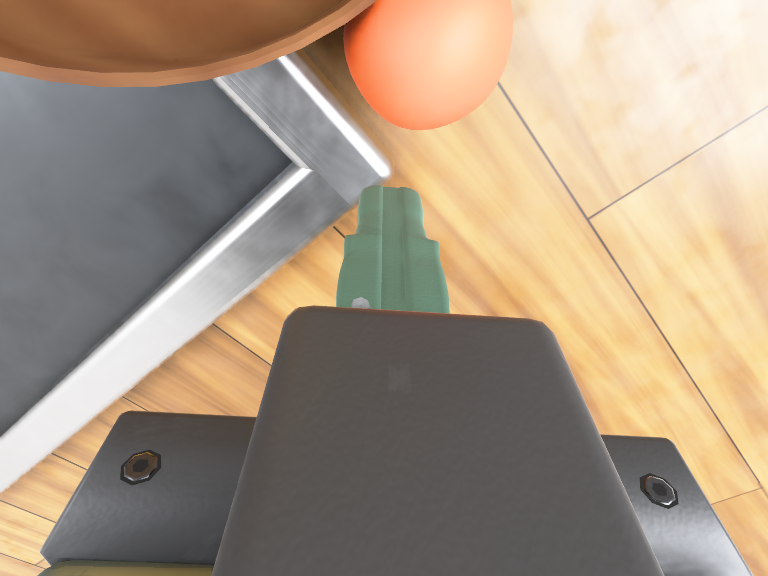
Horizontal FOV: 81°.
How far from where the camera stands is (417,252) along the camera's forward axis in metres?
0.12

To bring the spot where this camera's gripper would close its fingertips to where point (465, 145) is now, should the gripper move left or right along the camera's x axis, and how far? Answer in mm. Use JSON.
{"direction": "right", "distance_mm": 50}

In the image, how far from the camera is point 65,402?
1.274 feet

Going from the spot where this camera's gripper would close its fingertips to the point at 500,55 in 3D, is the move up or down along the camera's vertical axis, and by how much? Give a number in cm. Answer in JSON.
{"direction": "up", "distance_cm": 6.2}

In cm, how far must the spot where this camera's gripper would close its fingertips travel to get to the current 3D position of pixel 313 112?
11.2

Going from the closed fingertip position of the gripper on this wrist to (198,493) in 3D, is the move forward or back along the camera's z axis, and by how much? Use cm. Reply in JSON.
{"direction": "back", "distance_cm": 11.2}

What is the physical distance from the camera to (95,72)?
6.65 inches

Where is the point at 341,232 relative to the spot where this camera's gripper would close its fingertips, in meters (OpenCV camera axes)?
(-0.032, -0.010, 0.155)

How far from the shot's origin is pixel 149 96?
0.865 ft

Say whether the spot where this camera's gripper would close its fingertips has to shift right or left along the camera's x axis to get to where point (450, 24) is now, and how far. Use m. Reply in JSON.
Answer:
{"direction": "right", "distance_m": 0.022}

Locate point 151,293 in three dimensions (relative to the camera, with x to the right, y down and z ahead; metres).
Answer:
(-0.177, 0.004, 0.340)

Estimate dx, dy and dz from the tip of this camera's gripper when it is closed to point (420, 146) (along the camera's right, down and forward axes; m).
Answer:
(0.021, -0.060, 0.119)

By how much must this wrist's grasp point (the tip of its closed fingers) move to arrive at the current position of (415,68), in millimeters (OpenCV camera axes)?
(10, -53, 2)

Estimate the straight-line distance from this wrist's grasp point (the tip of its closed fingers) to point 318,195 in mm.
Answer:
120

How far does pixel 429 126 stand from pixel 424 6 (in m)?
0.05

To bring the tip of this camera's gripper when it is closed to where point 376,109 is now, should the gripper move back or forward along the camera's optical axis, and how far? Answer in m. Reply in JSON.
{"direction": "forward", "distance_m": 0.031}

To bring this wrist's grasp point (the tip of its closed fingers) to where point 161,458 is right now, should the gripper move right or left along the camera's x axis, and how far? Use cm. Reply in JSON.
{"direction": "left", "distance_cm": 3.1}

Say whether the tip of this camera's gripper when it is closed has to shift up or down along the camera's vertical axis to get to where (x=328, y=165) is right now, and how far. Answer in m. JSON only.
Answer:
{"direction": "up", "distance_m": 0.042}

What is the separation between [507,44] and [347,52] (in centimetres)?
6.5
